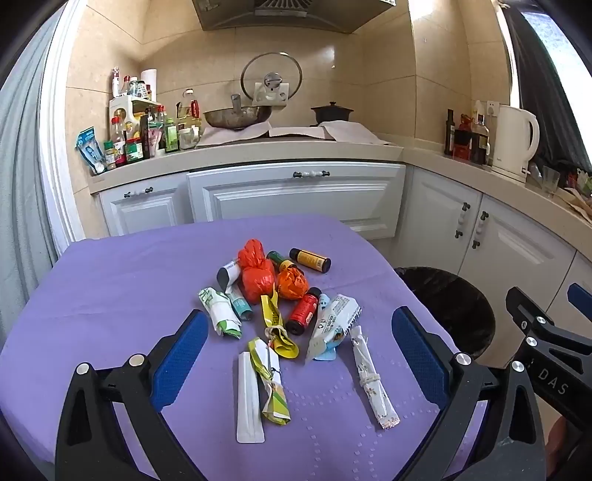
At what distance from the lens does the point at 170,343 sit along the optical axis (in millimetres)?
76

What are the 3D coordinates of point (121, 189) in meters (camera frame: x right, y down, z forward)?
(-0.618, -0.206, 0.590)

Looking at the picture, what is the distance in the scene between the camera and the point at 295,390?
0.185 m

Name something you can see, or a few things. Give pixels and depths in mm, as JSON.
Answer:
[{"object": "purple tablecloth", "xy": [111, 288], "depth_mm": 295}, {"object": "flat white sleeve", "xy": [249, 399], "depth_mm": 168}, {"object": "yellow-labelled dark bottle", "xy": [310, 260], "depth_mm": 354}, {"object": "yellow-green wrapper", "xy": [270, 384], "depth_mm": 176}, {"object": "knotted white sachet", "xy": [372, 377], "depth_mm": 181}, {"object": "red bottle", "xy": [304, 310], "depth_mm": 253}]

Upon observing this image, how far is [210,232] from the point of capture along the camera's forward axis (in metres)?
0.478

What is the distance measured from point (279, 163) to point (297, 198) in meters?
0.129

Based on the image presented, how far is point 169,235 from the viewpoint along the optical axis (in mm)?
462

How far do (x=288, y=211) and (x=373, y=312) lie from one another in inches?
21.02

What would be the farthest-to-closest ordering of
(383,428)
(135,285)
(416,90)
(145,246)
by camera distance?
(416,90) → (145,246) → (135,285) → (383,428)

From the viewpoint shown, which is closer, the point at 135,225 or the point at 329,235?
the point at 329,235

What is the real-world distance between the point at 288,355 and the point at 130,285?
11.75 inches

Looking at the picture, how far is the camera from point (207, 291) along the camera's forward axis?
277 mm

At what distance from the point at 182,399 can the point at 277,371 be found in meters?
0.102

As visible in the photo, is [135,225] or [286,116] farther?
[286,116]

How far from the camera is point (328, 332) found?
0.690ft

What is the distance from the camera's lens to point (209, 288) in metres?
0.279

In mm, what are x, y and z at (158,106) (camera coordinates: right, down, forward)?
(-659, -668, 759)

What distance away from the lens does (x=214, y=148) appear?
24.50 inches
